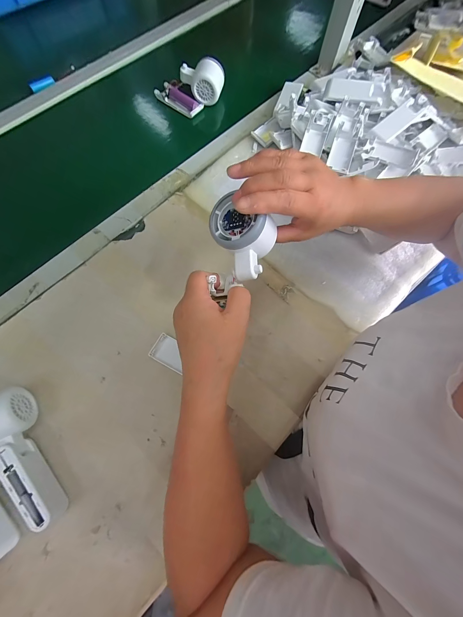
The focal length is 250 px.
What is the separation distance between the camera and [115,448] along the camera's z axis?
1.089 ft

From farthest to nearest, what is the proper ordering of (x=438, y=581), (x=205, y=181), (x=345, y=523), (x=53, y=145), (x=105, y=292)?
(x=53, y=145) → (x=205, y=181) → (x=105, y=292) → (x=345, y=523) → (x=438, y=581)

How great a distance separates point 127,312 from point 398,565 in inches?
15.00

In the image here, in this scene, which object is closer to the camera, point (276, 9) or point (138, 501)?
point (138, 501)

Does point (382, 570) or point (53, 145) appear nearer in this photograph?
point (382, 570)

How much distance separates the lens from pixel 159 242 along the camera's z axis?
41.8 cm

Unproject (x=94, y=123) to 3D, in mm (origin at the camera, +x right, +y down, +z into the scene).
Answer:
(-335, -455, 618)

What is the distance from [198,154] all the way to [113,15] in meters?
0.625

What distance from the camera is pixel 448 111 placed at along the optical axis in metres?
0.493

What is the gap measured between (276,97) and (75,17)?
602mm

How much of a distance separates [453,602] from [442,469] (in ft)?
0.184

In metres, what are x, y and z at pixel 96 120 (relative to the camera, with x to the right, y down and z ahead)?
(-0.332, -0.460, 0.617)

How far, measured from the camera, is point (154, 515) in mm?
308

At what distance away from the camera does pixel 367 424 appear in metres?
0.196

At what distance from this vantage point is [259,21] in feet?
2.733

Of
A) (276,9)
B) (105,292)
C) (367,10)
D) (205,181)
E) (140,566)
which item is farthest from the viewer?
(276,9)

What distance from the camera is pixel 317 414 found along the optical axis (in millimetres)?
244

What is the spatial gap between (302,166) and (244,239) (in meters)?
0.089

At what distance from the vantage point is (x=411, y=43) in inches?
22.85

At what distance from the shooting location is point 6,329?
36.8 centimetres

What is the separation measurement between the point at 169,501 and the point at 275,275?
1.042 feet

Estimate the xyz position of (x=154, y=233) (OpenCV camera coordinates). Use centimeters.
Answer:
(-12.9, -12.6, 42.3)
